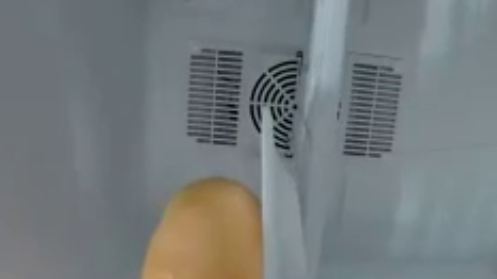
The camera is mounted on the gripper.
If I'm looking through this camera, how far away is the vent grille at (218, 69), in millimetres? 278
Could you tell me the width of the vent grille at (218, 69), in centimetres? 4.7
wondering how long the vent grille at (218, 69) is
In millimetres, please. 85
